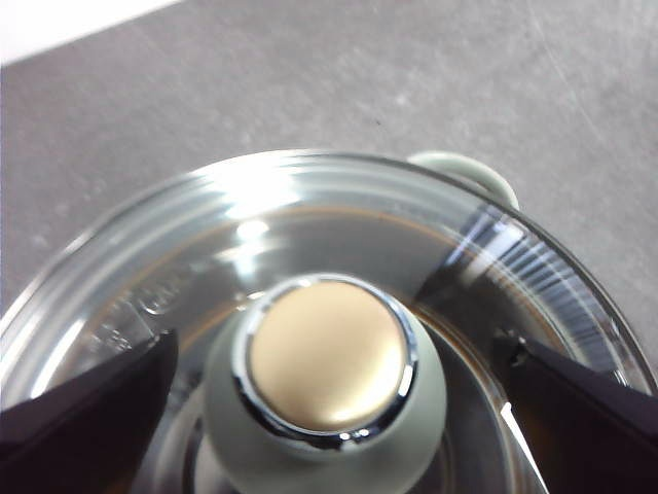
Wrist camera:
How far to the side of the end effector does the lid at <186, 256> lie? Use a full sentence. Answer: To line the gripper up with the lid at <186, 256>, it needs to move 0.07 metres to the left.
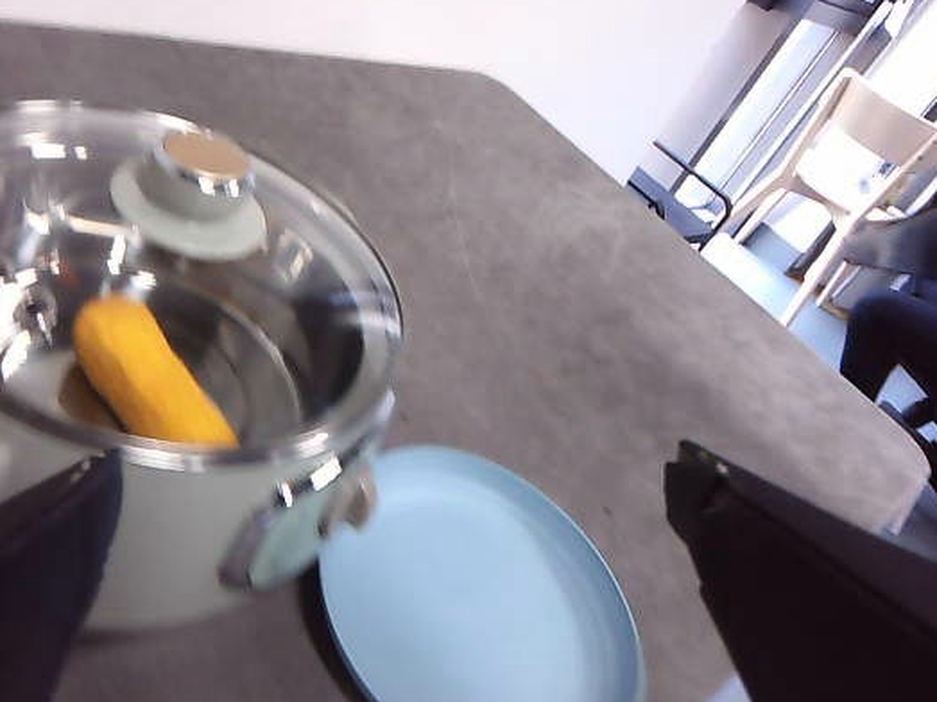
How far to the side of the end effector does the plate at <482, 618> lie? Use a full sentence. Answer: To line the gripper up with the plate at <482, 618>, it needs to move 0.05 metres to the right.
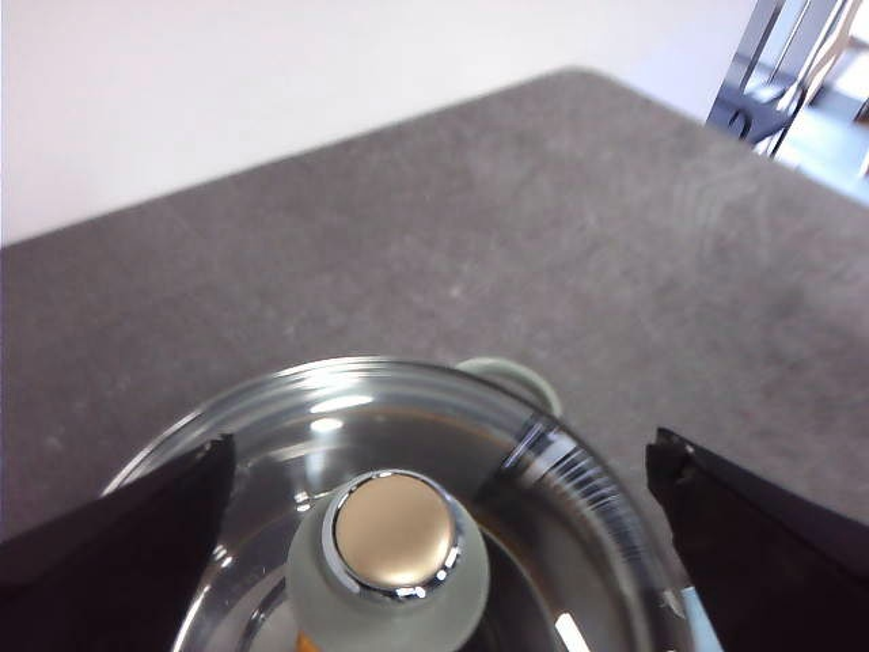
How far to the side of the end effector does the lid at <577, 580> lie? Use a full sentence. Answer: To line the gripper up with the lid at <577, 580>, it needs to move 0.07 metres to the right.
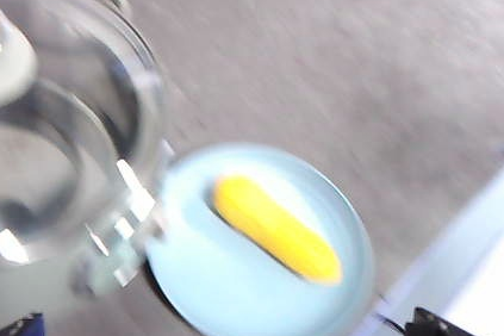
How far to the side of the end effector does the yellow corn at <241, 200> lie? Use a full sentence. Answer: To line the gripper up with the yellow corn at <241, 200>, it needs to move 0.01 metres to the right.
